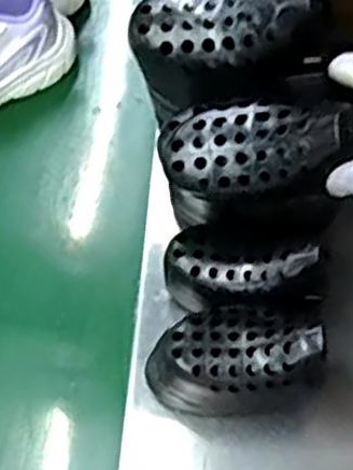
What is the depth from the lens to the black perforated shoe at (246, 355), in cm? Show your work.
Edges: (145, 362), (324, 362)
Actual size parallel to the image plane ≈ 13.7 cm
Size in pixels = 324 - 145 = 179 px
Focal length ≈ 780 px
Distance = focal length · actual size / size in pixels = 780 · 13.7 / 179 = 59.7 cm
